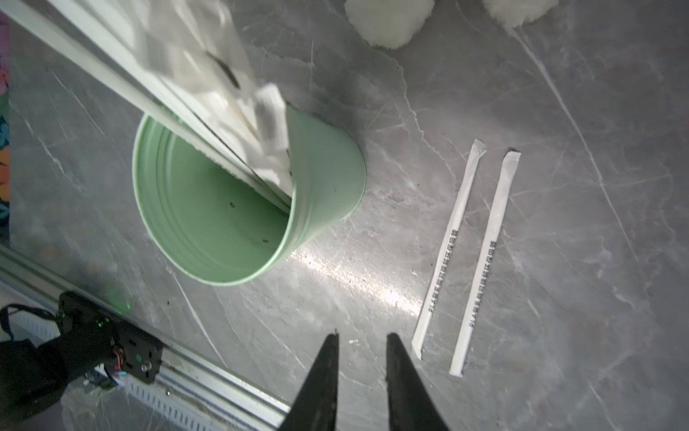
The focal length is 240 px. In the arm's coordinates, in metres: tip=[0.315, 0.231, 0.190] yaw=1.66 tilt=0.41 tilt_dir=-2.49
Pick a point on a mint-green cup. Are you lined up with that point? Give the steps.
Mint-green cup: at (223, 234)
Going straight down, the gripper lands at: (357, 347)
Error right in the image ≈ -0.113 m
Error up in the image ≈ 0.024 m
Image right, in the arm's axes = (cos(yaw), sin(yaw)) = (cos(1.66), sin(1.66)) = (-0.089, 0.996)
Image up, in the arm's axes = (-sin(yaw), cos(yaw)) = (-0.996, -0.089)
Move = error right · image right + error up · image up = -0.113 · (-0.089, 0.996) + 0.024 · (-0.996, -0.089) = (-0.014, -0.115) m
Goal = tip + move = (0.315, 0.231) + (-0.014, -0.115) = (0.301, 0.116) m
Length of the move = √((-0.014)² + (-0.115)²) = 0.116 m
Lined up (within 0.02 m)? 0.116 ≥ 0.02, so no
